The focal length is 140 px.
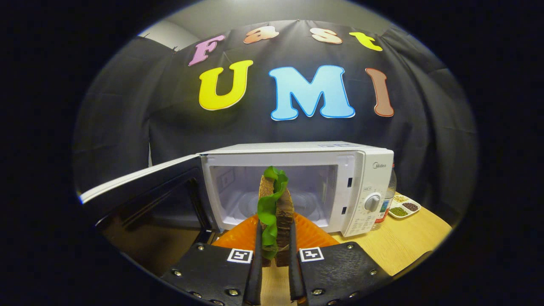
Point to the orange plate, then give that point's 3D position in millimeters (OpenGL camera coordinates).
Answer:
(314,236), at (29, -66, -85)

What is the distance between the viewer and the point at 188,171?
0.20m

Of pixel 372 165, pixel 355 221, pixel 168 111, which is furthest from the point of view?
pixel 168 111

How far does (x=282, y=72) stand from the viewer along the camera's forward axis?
19.76 inches

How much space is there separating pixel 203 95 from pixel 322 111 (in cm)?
56.7

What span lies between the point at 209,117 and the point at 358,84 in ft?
2.33

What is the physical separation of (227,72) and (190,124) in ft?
1.17

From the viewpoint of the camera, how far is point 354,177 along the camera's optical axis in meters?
0.24

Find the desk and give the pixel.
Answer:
(403,242)

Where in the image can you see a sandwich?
(278, 208)

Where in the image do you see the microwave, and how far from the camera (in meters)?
[297,187], 0.500 meters

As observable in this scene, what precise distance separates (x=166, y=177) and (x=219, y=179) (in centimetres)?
18.6

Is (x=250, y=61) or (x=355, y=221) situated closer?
(x=355, y=221)

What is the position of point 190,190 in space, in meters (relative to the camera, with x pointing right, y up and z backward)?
(-0.151, -0.064, -0.208)

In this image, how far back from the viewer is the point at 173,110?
0.60 metres

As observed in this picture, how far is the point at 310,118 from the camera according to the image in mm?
521

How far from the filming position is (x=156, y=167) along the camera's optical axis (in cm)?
13.3

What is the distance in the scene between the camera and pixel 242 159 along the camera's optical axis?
253 millimetres

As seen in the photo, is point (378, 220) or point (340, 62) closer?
point (378, 220)

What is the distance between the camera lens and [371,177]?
20.8 centimetres

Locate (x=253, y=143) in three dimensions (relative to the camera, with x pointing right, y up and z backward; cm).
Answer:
(-9.5, 7.5, -57.8)
